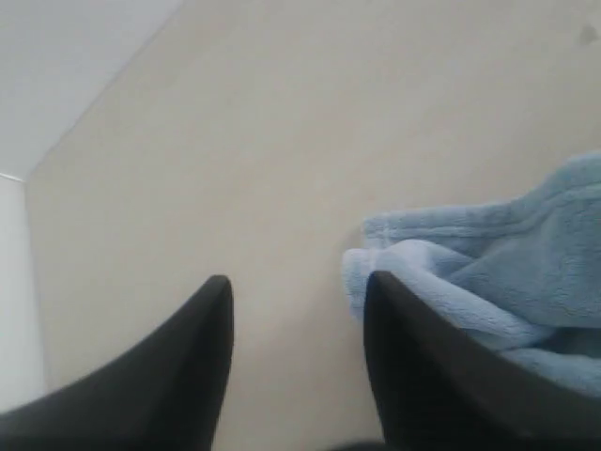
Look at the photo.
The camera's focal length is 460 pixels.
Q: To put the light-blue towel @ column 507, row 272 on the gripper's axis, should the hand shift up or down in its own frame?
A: down
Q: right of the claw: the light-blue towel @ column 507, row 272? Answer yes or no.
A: yes
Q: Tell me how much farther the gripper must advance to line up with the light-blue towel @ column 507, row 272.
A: about 130 millimeters
